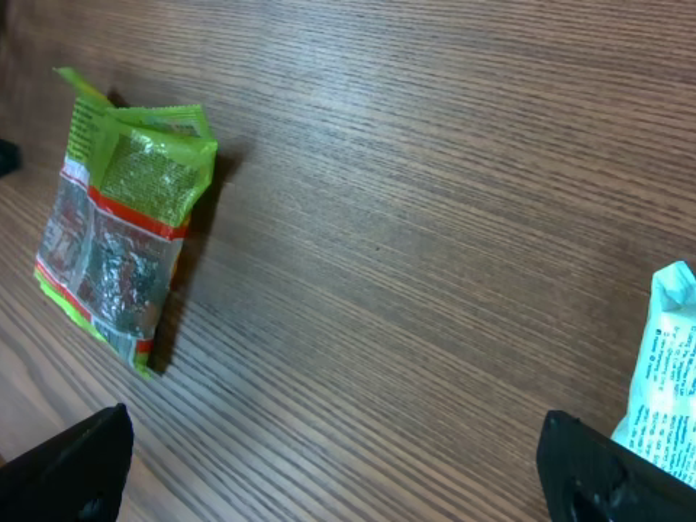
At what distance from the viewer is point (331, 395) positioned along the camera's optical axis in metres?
0.242

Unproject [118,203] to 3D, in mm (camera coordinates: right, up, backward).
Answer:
(-139, 35, -279)

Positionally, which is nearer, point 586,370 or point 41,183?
point 586,370

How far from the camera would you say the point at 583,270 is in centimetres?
19.1

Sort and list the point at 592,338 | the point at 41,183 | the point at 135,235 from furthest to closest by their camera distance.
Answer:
1. the point at 41,183
2. the point at 135,235
3. the point at 592,338

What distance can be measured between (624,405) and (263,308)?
17.6 cm

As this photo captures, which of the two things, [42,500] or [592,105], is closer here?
[42,500]

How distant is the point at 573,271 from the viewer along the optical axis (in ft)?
0.632

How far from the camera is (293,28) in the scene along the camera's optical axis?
0.850 ft

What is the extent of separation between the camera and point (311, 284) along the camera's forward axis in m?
0.249

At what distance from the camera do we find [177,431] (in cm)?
29.1

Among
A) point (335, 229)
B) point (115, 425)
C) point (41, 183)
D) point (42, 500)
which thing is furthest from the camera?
point (41, 183)

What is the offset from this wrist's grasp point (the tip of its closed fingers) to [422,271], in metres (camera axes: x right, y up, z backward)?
(0.038, 0.030, -0.127)

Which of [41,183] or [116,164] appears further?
[41,183]

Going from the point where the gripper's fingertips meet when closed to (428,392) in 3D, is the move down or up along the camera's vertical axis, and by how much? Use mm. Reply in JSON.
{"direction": "down", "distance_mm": 26}

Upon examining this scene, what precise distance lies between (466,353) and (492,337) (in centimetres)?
1.4

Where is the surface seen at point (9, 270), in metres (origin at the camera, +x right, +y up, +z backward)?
(-0.286, -0.008, -0.386)

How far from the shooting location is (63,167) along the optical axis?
12.77 inches

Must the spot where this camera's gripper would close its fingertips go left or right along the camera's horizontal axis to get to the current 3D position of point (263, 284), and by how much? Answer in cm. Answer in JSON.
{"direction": "left", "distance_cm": 4.5}

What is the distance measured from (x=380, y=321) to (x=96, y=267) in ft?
0.612

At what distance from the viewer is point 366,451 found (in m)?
0.232

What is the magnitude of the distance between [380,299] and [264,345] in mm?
75

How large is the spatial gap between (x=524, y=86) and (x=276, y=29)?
143 millimetres

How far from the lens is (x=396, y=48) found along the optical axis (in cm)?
23.1

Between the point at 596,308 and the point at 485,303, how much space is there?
0.142 feet

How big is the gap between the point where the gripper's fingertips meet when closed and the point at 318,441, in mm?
162

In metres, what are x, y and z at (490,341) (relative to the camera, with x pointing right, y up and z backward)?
(0.062, -0.035, -0.207)
